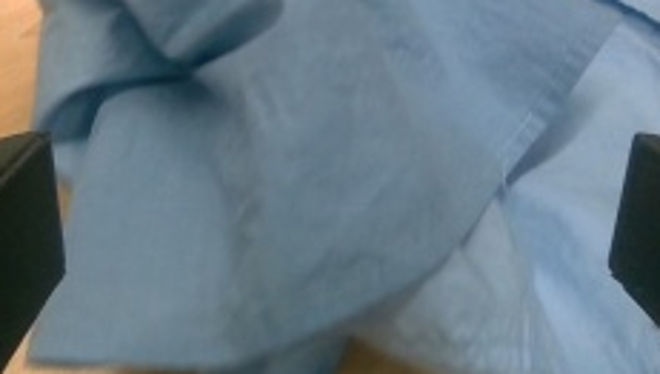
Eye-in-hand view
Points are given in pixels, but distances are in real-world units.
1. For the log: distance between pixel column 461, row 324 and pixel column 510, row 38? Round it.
About 4in
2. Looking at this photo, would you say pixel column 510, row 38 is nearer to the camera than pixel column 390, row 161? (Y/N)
N
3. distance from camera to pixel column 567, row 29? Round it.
About 8in
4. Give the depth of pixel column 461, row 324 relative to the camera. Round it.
About 6in
